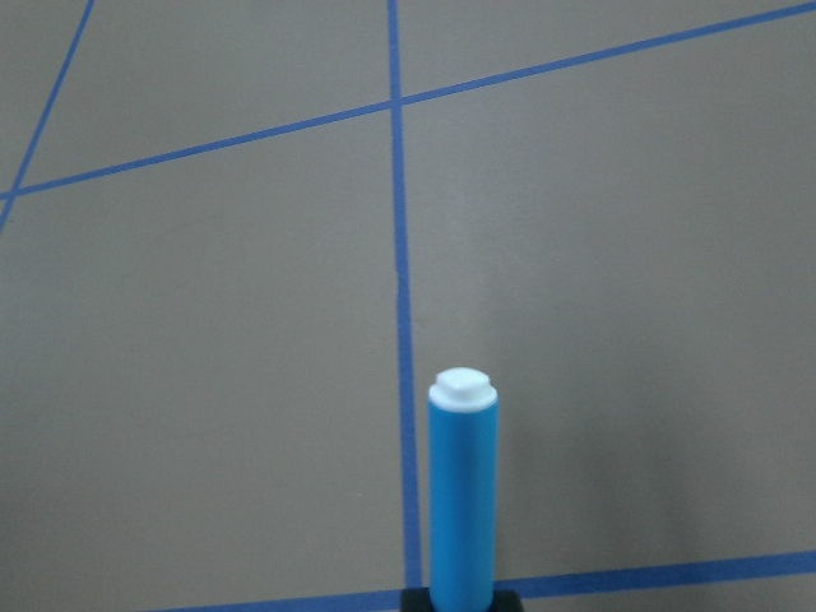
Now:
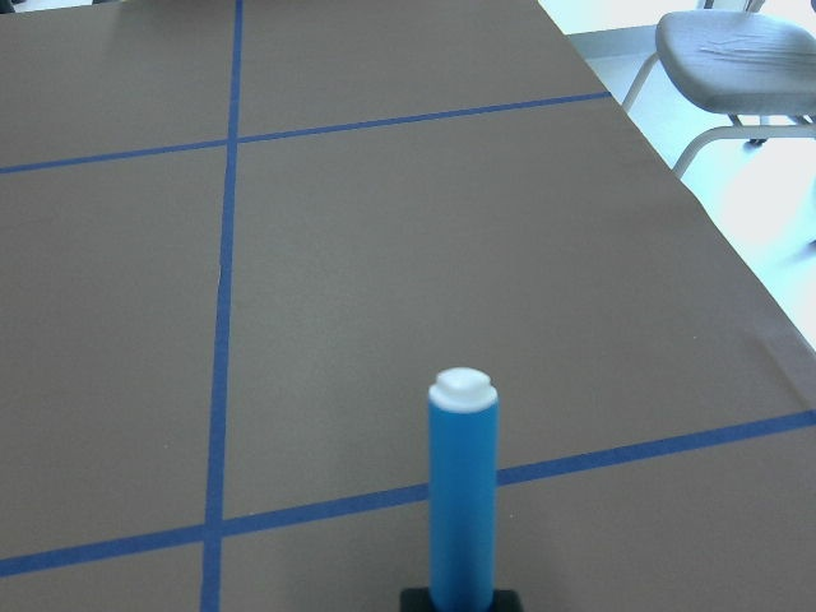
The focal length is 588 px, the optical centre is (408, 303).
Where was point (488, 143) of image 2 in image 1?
[698, 88]
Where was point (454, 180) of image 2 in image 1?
[654, 146]
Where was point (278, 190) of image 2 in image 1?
[441, 170]
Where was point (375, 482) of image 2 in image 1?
[577, 557]
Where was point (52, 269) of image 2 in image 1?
[221, 277]
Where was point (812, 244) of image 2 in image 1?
out of view
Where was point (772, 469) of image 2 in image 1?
out of view
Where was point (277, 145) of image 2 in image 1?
[435, 109]
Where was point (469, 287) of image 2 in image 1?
[680, 302]
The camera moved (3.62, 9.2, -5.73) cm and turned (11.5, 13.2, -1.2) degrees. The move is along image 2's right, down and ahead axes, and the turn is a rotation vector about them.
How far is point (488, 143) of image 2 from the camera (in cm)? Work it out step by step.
Same point in image 1: (698, 88)
Lens distortion: small
With the camera's turn undone = (698, 88) rotated by (-11.5, -13.2, 1.2) degrees = (537, 230)
Parallax in y = 230 - 143 = 87 px
Pixels from centre = 230 - 303 = -73 px
Depth = (focal length * move down - pixels from centre * move ahead) / parallax = (588 * 9.2 - (-73) * (-5.73)) / 87 = (5409.6 - 418.29) / 87 = 4991.31 / 87 = 57.4 cm
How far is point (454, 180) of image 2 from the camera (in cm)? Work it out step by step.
Same point in image 1: (654, 146)
Lens distortion: small
With the camera's turn undone = (654, 146) rotated by (-11.5, -13.2, 1.2) degrees = (503, 277)
Parallax in y = 277 - 180 = 97 px
Pixels from centre = 277 - 303 = -26 px
Depth = (focal length * move down - pixels from centre * move ahead) / parallax = (588 * 9.2 - (-26) * (-5.73)) / 97 = (5409.6 - 148.98) / 97 = 5260.62 / 97 = 54.2 cm
